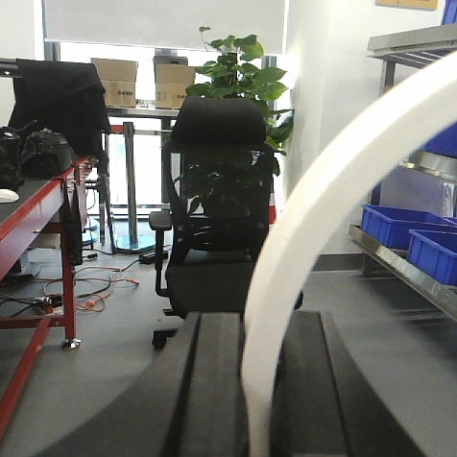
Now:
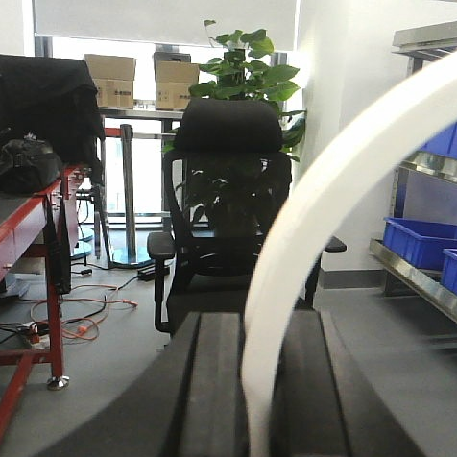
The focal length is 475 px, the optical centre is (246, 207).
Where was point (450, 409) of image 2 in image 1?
[412, 366]
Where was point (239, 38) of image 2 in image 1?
[232, 43]
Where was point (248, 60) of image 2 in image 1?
[240, 63]
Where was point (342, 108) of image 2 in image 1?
[323, 107]
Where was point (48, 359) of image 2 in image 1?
[62, 323]
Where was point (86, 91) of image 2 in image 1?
[95, 91]
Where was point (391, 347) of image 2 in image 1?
[365, 318]
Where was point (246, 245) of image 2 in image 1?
[237, 224]
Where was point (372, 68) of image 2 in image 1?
[350, 70]
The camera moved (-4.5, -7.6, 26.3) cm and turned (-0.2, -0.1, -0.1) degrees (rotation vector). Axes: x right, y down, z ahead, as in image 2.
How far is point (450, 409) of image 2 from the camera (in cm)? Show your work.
Match in image 1: (412, 366)
Lens distortion: small
Corrected for the turn = (412, 366) rotated by (0.2, 0.1, 0.1) degrees = (412, 365)
Shift in y = 365 − 409 = -44 px
Pixels from centre = 365 − 207 = 158 px
Depth = (focal length × move down − pixels from centre × move ahead) ÷ shift = (475 × (-7.6) − 158 × 26.3) ÷ (-44) = (-3610 − 4155.4) ÷ (-44) = -7765.4 ÷ (-44) = 176.5 cm
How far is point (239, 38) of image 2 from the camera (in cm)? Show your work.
Match in image 1: (232, 43)
Lens distortion: small
Corrected for the turn = (232, 43) rotated by (0.2, 0.1, 0.1) degrees = (233, 41)
Shift in x = 233 − 239 = -6 px, too small to triangulate
Depth ≈ 284.8 cm
